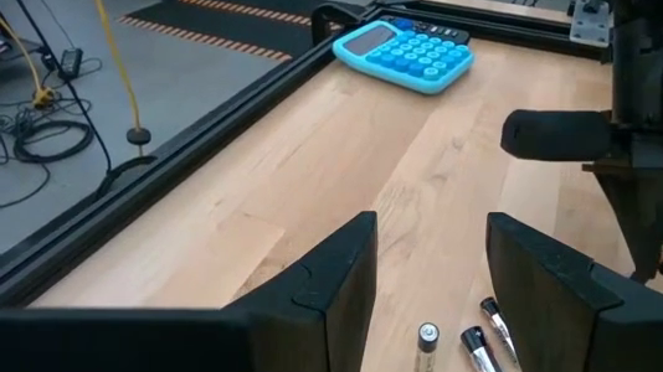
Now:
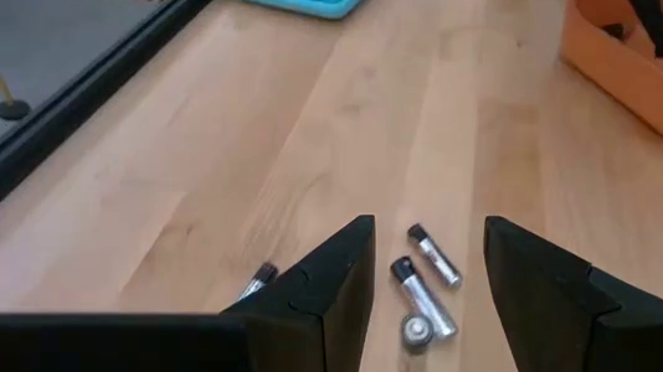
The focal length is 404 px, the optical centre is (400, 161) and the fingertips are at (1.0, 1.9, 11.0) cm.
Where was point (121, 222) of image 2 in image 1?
[227, 249]
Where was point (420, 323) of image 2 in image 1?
out of view
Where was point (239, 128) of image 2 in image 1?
[335, 182]
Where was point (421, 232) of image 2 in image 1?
[494, 305]
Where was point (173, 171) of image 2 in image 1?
[275, 212]
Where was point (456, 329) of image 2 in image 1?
out of view
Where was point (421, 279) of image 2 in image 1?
[490, 352]
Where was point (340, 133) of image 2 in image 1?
[426, 198]
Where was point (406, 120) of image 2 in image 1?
[488, 195]
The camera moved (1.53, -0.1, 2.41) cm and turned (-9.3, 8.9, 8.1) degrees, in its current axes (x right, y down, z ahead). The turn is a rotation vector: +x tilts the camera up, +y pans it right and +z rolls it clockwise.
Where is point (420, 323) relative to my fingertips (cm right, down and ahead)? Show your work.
Same point in image 1: out of view, so can't triangulate
Depth by eye ~ 21.0 cm
Right of the camera = (x - centre x) * depth / focal length = (420 - 400) * 21.0 / 404 = 1.0 cm
Down from the camera = (y - centre y) * depth / focal length = (323 - 161) * 21.0 / 404 = 8.4 cm
Offset = (right, down, depth) - fingertips = (1.0, 8.4, 21.0) - (1.0, 1.9, 11.0) = (0.0, 6.5, 10.0) cm
Is that point where the fingertips would close? no
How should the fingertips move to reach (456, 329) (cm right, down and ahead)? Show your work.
Same point in image 1: out of view, so can't triangulate
Depth by eye ~ 20.6 cm
Right of the camera = (x - centre x) * depth / focal length = (456 - 400) * 20.6 / 404 = 2.9 cm
Down from the camera = (y - centre y) * depth / focal length = (329 - 161) * 20.6 / 404 = 8.6 cm
Offset = (right, down, depth) - fingertips = (2.9, 8.6, 20.6) - (1.0, 1.9, 11.0) = (1.9, 6.7, 9.6) cm
Is that point where the fingertips would close? no
